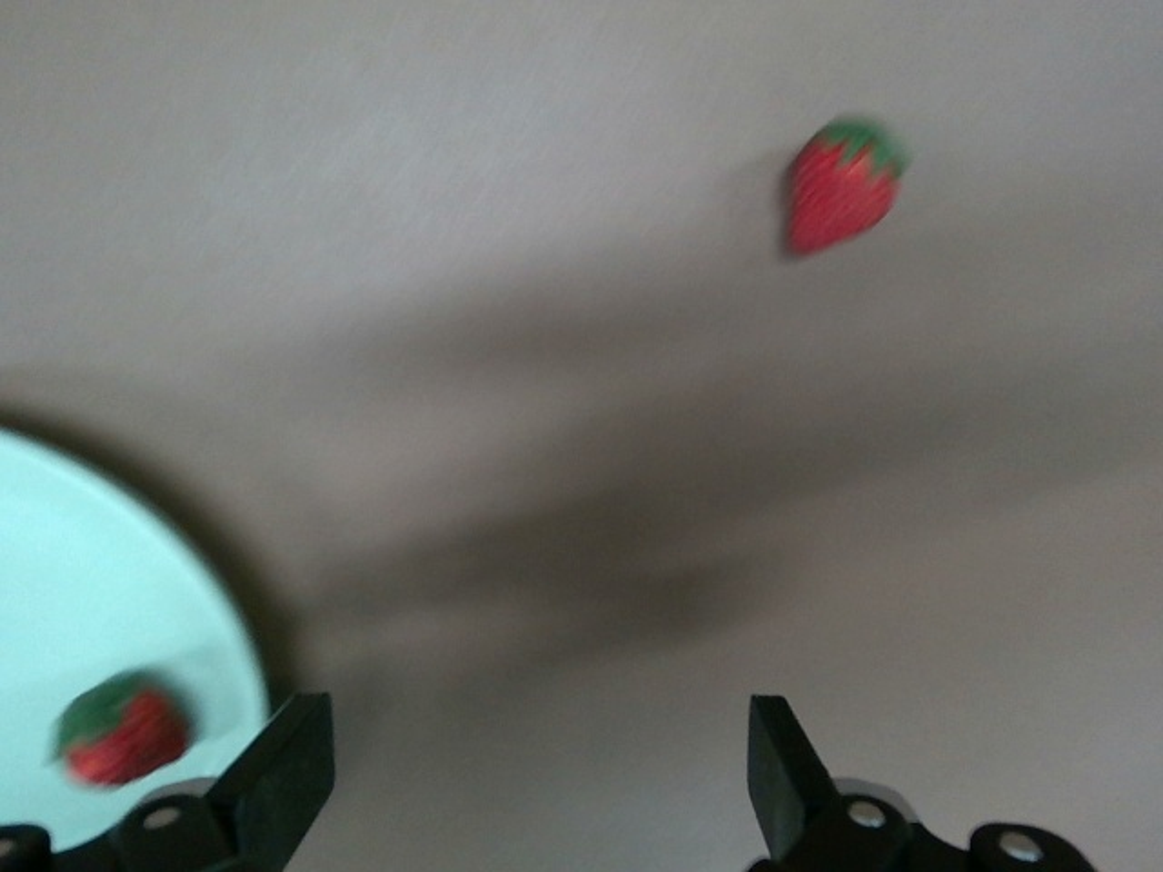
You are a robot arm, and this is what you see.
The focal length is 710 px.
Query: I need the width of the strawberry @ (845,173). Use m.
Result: Around 0.031 meters across.
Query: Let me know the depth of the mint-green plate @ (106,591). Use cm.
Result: Depth: 22.9 centimeters.
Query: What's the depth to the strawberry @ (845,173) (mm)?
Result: It's about 206 millimeters away.
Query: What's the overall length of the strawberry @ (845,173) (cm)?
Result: Probably 4.3 centimeters.
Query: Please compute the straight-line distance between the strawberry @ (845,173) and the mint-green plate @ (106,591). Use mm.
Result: Around 267 millimeters.
